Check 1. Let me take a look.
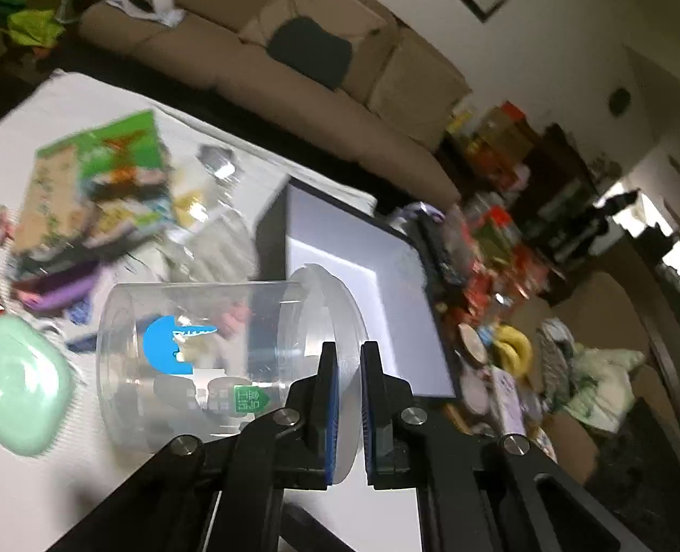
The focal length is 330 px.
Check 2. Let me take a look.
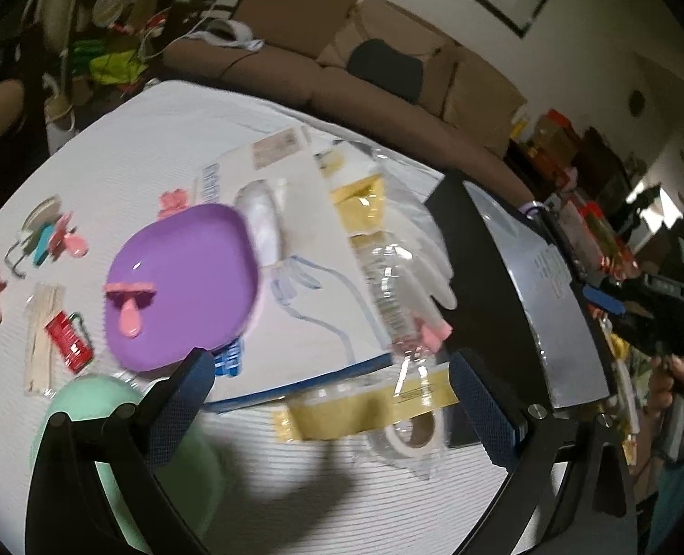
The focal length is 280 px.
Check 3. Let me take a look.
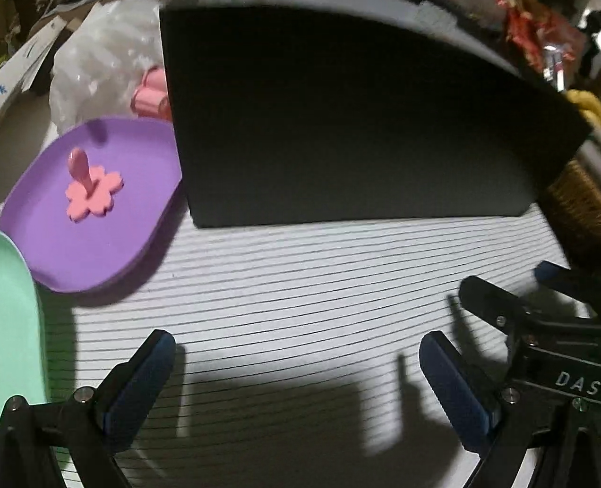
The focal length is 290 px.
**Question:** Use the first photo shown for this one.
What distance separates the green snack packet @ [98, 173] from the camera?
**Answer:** Around 32.7 cm

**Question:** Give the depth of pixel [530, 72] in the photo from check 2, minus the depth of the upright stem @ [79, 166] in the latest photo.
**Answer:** 113.7 cm

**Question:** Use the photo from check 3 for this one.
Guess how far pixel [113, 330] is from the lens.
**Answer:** Around 12.3 cm

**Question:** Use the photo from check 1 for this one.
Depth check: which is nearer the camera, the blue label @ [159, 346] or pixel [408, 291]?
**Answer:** The blue label @ [159, 346]

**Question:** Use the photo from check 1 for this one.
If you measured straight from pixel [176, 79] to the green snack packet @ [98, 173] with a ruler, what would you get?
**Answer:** Around 78.2 cm

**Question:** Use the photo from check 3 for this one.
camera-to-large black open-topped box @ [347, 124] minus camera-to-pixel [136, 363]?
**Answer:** Around 3.5 cm

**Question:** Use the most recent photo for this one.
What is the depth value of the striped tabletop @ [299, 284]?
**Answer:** Around 15.4 cm

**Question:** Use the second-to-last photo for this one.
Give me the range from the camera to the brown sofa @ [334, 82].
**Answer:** Around 90.7 cm

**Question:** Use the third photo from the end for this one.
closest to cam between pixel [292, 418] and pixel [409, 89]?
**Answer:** Pixel [292, 418]

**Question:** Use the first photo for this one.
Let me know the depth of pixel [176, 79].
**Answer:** Around 86.7 cm

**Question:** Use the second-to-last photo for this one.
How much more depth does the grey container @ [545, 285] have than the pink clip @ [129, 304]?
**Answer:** Around 27.2 cm

